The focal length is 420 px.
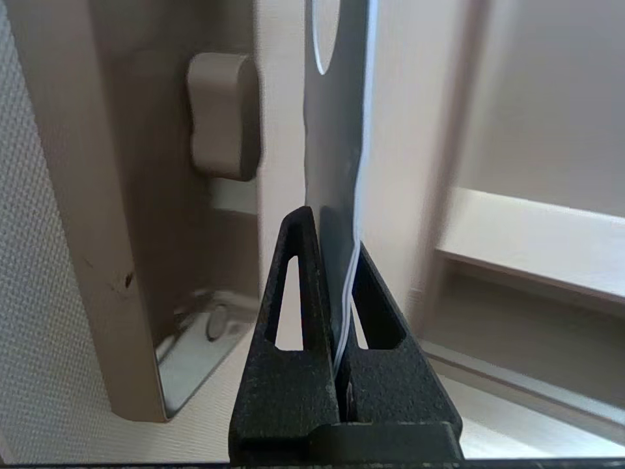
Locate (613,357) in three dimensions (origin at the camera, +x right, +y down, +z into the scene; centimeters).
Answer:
(94.8, 39.1, 139.9)

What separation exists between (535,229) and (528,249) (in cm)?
13.3

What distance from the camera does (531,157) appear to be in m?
1.461

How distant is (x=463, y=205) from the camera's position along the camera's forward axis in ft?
4.556

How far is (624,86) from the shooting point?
1.282m

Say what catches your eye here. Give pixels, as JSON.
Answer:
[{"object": "sign", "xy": [335, 163]}]

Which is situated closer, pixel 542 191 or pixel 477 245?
pixel 477 245

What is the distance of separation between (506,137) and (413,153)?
0.906 meters

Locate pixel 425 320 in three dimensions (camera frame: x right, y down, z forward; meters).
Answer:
(0.345, 0.265, 1.331)

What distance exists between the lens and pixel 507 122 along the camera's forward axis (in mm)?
1441

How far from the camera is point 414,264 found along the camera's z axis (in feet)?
3.472

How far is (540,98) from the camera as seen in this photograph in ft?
4.514

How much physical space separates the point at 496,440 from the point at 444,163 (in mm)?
753

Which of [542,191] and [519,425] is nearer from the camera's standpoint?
[519,425]

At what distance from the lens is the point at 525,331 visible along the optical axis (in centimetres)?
144.5

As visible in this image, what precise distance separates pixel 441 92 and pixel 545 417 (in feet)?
3.212

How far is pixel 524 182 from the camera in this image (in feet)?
4.932
